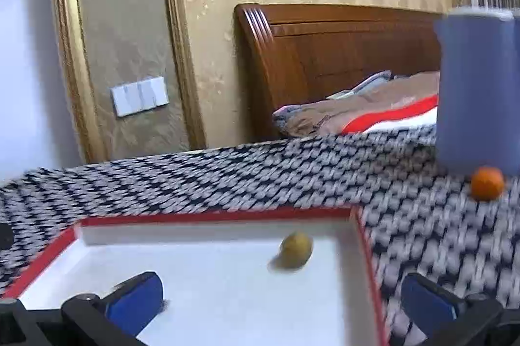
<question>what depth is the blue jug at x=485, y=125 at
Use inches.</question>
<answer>16.9 in</answer>
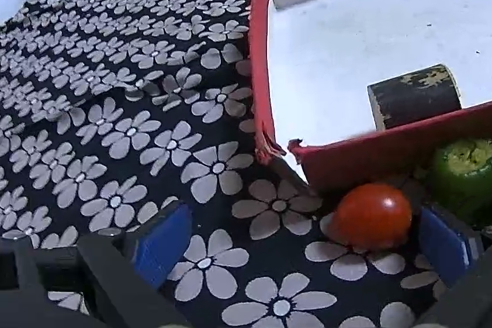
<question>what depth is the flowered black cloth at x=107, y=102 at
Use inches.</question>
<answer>11.2 in</answer>
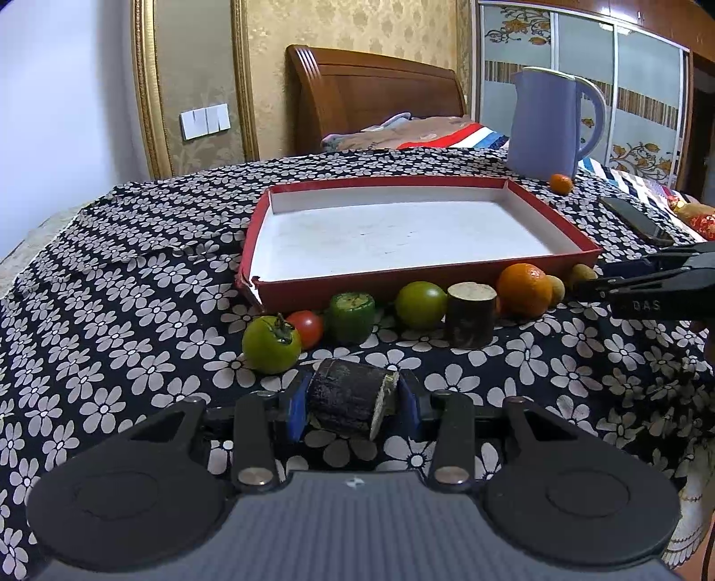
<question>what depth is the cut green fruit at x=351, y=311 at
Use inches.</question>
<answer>8.4 in</answer>
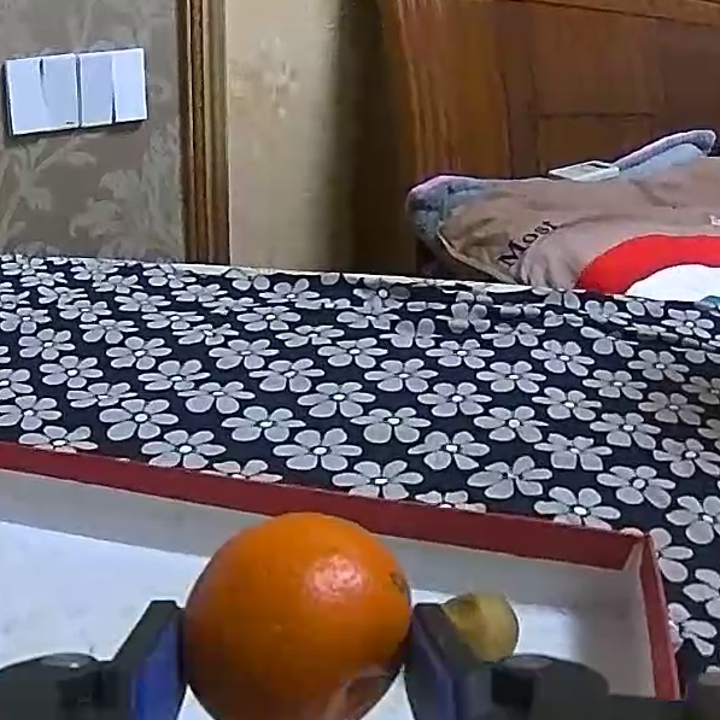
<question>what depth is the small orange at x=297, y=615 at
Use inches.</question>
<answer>5.1 in</answer>
